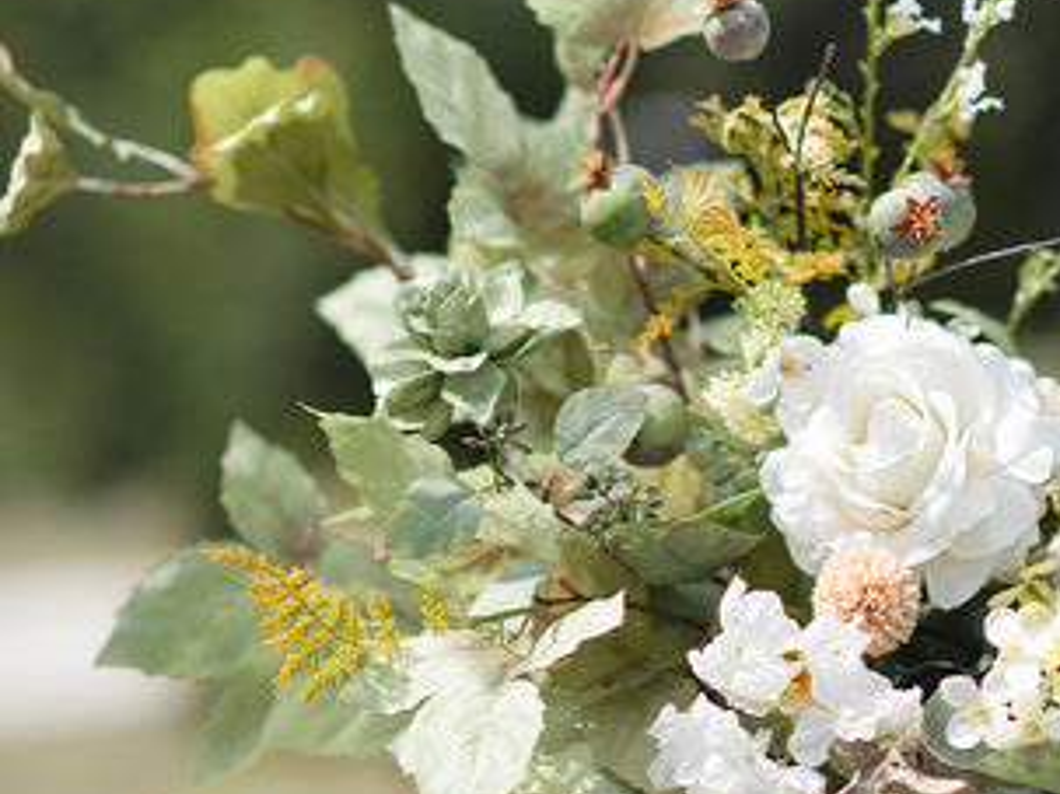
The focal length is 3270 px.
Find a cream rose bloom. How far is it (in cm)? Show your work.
Pixel: (911, 452)
Endpoints: (774, 400), (1044, 501)
Apparent size = √((1044 - 774)² + (501 - 400)²) = 288 px
Actual size ≈ 10.5 cm
Distance = focal length · actual size / apparent size = 3270 · 10.5 / 288 = 119.2 cm
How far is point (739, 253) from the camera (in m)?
1.254
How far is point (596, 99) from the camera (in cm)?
141.0
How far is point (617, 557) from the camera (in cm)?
126.4
